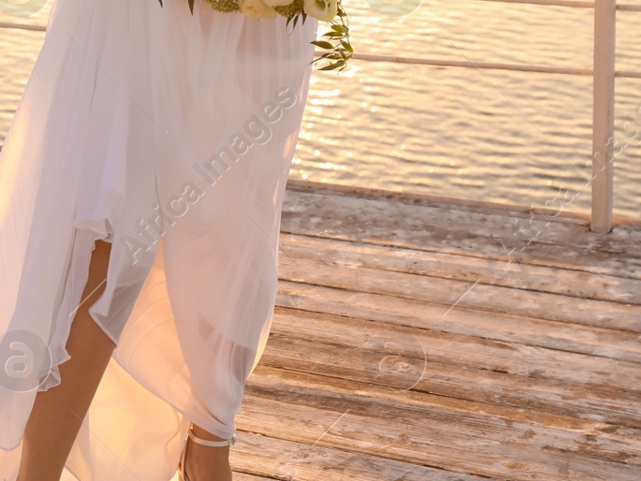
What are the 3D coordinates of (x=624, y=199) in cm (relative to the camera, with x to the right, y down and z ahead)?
(156, -21, 696)

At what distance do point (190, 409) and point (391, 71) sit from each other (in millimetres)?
6563

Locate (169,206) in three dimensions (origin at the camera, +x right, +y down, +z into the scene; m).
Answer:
(-0.23, -0.05, 2.03)

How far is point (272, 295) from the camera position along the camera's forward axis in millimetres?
2210

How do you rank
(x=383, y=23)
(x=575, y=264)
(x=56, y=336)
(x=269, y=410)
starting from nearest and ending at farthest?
(x=56, y=336), (x=269, y=410), (x=575, y=264), (x=383, y=23)

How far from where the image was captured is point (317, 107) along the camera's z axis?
7.88 m

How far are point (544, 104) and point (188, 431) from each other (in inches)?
236

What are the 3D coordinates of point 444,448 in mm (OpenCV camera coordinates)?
(238, 401, 2614)

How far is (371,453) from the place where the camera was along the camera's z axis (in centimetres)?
259

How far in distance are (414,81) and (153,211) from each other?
21.4 feet

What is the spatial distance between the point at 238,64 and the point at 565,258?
1.63m

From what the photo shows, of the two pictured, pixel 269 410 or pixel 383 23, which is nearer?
pixel 269 410

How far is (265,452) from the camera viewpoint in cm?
259

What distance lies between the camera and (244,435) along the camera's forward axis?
2648 mm

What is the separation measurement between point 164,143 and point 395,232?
1670 millimetres

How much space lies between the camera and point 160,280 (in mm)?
2159

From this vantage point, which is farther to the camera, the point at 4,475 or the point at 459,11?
the point at 459,11

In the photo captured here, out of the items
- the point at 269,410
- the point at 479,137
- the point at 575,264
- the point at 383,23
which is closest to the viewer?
the point at 269,410

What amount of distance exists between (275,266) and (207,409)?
267 mm

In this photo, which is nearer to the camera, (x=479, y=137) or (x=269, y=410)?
(x=269, y=410)

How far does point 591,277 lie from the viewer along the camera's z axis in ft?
11.0

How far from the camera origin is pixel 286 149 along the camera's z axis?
2.14 meters

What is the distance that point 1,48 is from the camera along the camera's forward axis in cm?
912
